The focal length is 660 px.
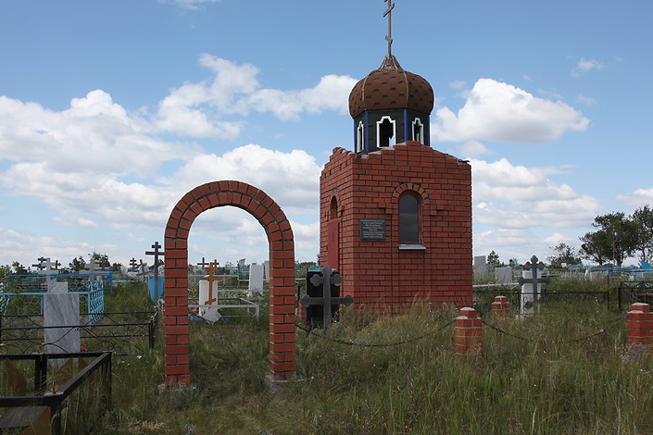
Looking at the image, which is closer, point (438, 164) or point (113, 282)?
point (438, 164)

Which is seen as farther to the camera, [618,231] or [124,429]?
[618,231]

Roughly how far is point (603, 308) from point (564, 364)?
720 cm

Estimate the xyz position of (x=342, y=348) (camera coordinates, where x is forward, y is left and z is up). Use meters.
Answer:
(8.97, -0.22, -1.78)

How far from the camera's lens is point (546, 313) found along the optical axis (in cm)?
1155

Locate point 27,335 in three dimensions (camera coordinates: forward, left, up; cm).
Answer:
(1269, 565, -223)

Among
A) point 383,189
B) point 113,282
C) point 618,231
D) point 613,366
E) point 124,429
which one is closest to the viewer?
point 124,429

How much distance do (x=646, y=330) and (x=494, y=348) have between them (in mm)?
2335

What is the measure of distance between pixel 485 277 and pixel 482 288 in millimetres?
5502

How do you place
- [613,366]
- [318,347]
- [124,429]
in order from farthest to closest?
[318,347]
[613,366]
[124,429]

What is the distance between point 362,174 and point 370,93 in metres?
2.57

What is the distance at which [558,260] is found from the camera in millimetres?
53086

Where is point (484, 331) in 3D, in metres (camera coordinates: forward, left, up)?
(9.53, -2.31, -1.66)

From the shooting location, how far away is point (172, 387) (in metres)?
8.16

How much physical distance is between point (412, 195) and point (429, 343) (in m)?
4.78

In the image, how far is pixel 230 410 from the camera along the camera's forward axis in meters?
7.71

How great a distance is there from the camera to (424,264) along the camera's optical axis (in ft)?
42.7

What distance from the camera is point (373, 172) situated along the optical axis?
41.9ft

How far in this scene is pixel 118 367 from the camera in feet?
29.8

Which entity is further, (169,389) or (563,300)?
(563,300)

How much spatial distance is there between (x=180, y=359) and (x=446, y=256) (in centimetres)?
662

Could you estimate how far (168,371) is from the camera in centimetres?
817

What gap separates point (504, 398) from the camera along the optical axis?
6.50 meters
